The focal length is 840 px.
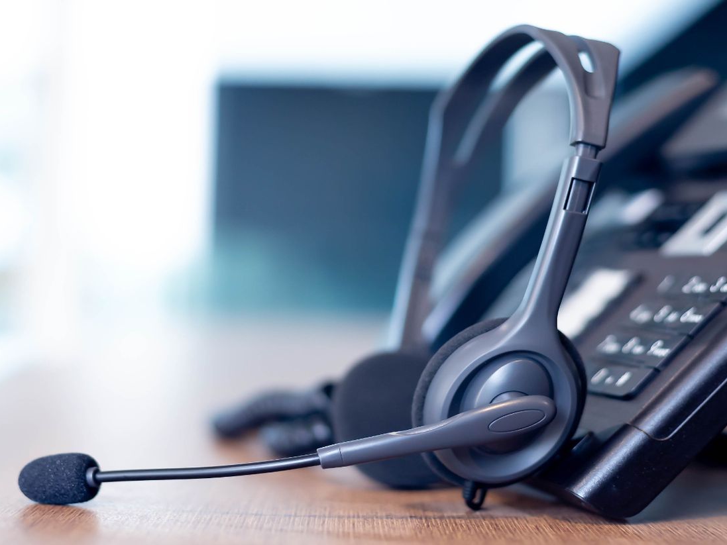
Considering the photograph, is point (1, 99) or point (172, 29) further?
point (172, 29)

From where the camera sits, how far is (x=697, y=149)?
54 centimetres

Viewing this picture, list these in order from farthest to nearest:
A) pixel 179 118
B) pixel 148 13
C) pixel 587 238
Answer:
1. pixel 179 118
2. pixel 148 13
3. pixel 587 238

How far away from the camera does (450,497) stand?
421mm

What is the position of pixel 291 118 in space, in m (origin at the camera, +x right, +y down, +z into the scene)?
(-0.56, -1.20, 6.49)

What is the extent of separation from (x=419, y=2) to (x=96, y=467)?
4717 millimetres

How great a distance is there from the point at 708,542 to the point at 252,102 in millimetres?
6462

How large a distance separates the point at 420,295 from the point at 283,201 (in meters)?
5.87

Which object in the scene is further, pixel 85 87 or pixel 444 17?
pixel 444 17

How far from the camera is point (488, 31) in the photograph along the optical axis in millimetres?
5282

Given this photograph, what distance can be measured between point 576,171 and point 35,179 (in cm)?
167

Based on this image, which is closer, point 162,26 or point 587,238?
point 587,238

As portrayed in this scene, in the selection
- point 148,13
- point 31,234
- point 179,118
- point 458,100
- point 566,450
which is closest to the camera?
point 566,450

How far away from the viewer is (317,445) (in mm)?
525

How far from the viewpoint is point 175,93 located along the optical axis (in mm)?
4800

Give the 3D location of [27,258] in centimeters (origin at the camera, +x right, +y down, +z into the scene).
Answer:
(-75, -3, 184)

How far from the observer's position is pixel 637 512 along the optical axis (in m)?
0.35

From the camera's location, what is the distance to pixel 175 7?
14.1 ft

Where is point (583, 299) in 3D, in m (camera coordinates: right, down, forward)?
(0.13, 0.02, 0.50)

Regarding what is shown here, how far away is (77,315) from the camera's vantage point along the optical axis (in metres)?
2.03

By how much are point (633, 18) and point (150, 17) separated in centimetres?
276

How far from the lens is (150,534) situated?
34 cm

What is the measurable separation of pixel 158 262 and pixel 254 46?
187cm
